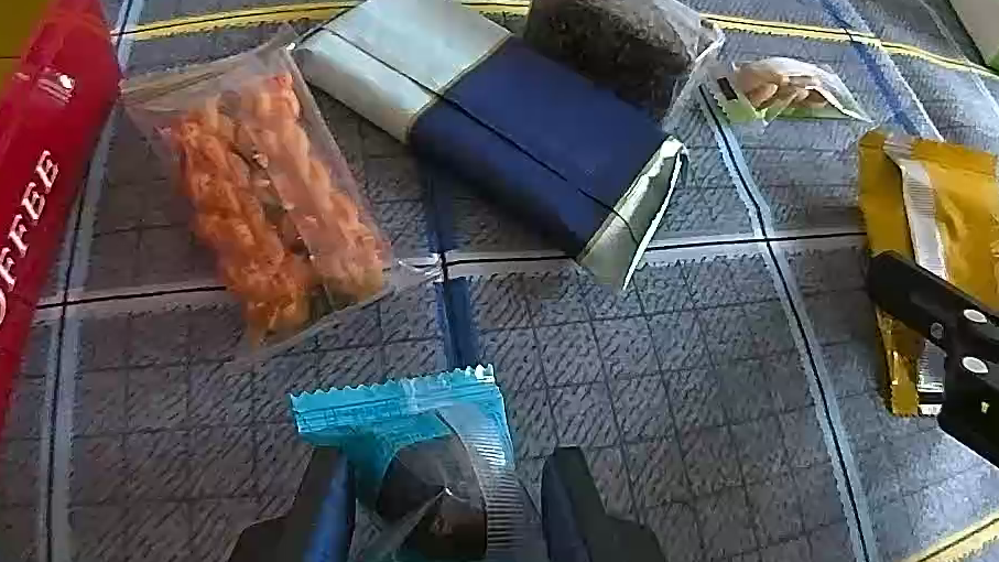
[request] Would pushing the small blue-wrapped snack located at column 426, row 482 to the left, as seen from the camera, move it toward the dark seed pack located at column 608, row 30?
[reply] no
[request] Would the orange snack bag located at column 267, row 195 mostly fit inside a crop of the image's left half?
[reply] yes
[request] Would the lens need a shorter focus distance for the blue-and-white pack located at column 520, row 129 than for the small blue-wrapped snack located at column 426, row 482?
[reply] no
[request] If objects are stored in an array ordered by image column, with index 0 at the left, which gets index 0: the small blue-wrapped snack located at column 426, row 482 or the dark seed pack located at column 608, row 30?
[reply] the small blue-wrapped snack
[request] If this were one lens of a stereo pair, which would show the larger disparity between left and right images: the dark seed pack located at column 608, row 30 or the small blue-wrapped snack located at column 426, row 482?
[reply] the small blue-wrapped snack
